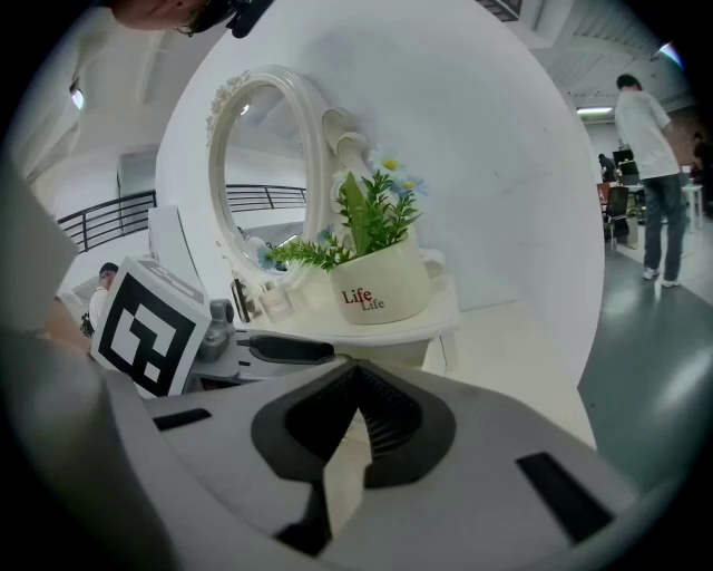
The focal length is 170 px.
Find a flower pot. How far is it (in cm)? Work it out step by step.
Position in the image: (384, 286)
Opposite edges: (369, 254), (394, 320)
Span in the image = sqrt((394 - 369)^2 + (320 - 254)^2) = 71 px
Physical span ≈ 7.4 cm
Depth = focal length * physical span / span in the image = 170 * 7.4 / 71 = 17.7 cm
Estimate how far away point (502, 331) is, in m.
0.205
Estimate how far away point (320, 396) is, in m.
0.070
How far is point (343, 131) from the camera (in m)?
0.228
